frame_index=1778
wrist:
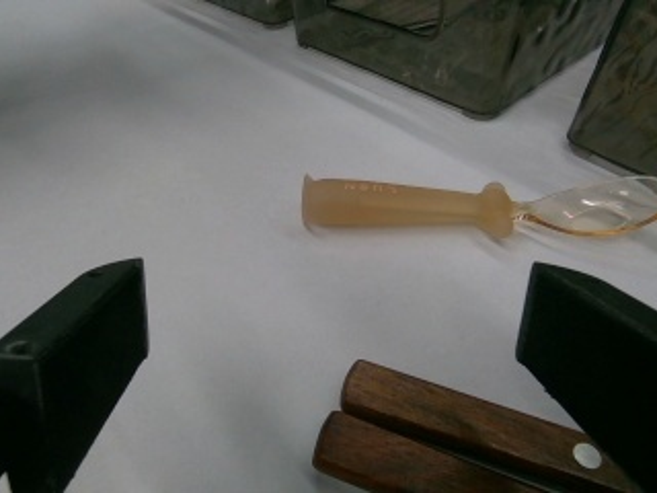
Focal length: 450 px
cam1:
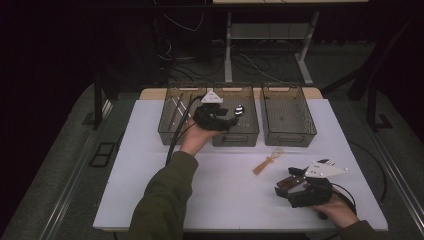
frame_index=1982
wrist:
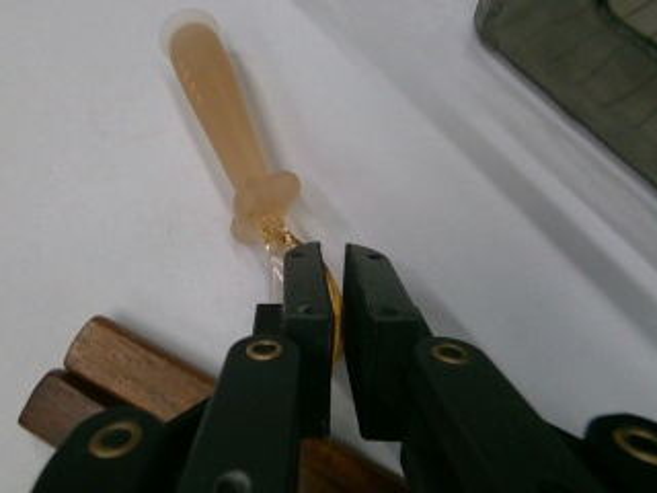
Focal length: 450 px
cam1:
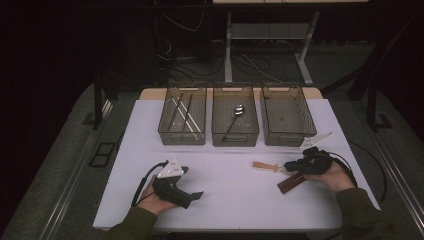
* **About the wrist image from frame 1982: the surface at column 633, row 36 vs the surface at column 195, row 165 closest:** the surface at column 633, row 36
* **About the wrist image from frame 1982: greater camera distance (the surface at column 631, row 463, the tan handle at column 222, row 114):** the tan handle at column 222, row 114
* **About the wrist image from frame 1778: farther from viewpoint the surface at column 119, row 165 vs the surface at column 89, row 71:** the surface at column 89, row 71
